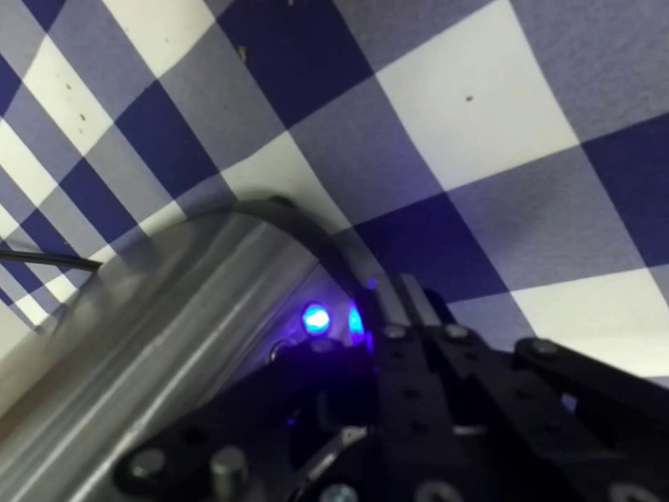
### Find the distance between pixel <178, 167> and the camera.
~0.232 metres

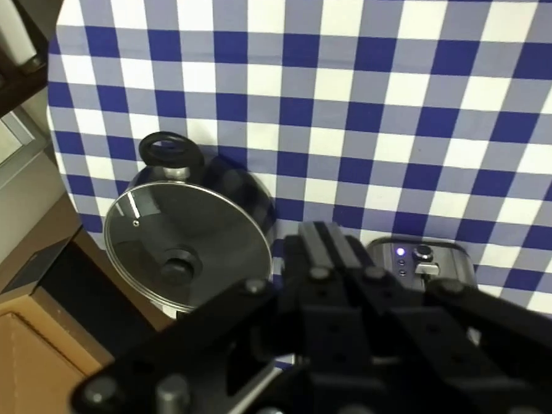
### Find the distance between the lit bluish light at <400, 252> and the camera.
~0.627 metres

